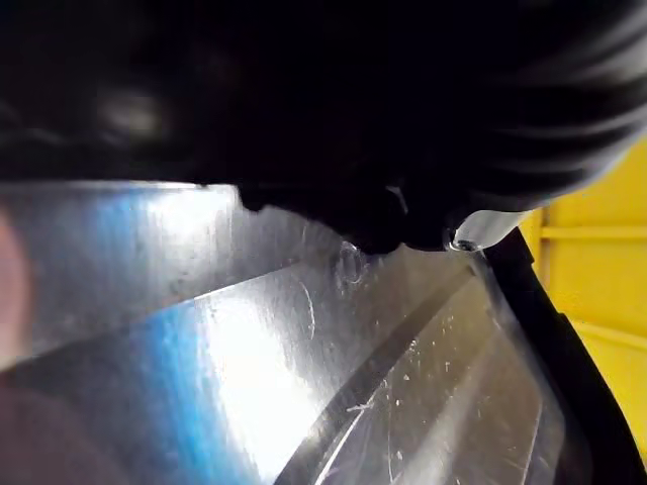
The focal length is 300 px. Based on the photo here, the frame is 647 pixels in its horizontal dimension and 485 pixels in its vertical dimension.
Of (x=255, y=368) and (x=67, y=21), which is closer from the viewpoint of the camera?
(x=67, y=21)

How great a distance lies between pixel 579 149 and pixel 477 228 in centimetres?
3.3

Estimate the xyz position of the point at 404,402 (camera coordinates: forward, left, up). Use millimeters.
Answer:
(98, -23, -48)

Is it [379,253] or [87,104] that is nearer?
[87,104]

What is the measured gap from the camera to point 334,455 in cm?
7.2

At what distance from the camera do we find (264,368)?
2.62 inches

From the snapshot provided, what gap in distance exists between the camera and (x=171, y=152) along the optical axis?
2.38 inches

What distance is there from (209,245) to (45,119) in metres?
0.03

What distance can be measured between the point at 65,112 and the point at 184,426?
0.186 ft

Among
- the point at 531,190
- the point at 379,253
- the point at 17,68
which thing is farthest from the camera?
the point at 379,253

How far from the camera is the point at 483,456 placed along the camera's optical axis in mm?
117

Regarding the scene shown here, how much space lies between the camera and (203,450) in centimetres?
5.7

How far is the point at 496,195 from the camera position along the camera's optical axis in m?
0.07

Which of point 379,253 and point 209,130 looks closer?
point 209,130

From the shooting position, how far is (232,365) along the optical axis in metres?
0.06

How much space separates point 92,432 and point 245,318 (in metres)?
0.03

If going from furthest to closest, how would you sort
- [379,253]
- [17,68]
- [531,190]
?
[379,253] > [531,190] > [17,68]

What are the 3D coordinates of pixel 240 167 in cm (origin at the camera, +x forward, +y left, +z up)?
(7.0, 2.1, 1.9)

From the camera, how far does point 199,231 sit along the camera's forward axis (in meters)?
0.06

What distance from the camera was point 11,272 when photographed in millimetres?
44

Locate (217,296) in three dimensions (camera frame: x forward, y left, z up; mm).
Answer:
(63, 24, -9)

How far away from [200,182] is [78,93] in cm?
2.3
